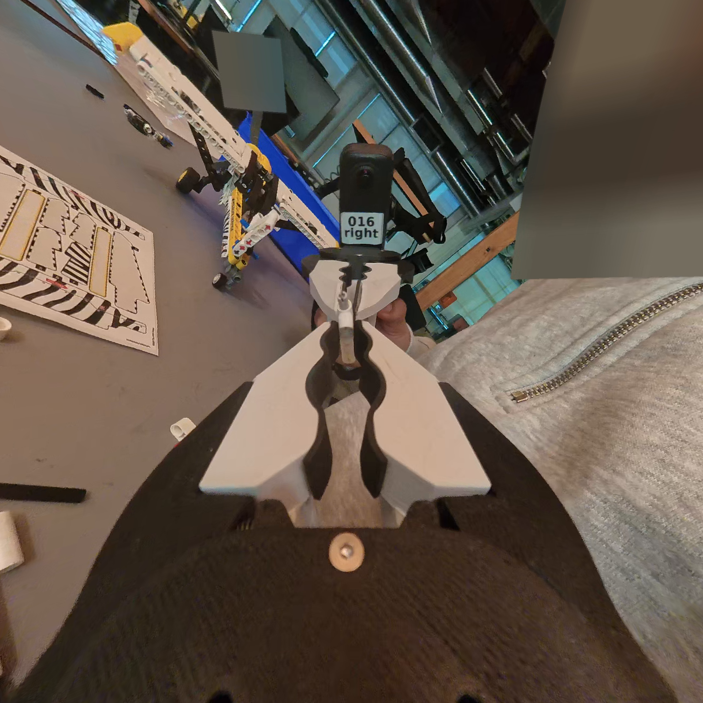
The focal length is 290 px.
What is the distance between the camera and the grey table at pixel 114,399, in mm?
approx. 145 mm
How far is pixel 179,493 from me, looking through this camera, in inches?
approx. 2.5 in
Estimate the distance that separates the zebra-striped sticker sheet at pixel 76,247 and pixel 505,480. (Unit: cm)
approx. 25.3 cm
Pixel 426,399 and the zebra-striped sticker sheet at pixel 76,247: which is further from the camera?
the zebra-striped sticker sheet at pixel 76,247
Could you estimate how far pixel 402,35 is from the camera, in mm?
approx. 4134 mm
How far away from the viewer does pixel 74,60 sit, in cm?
approx. 35.8 cm
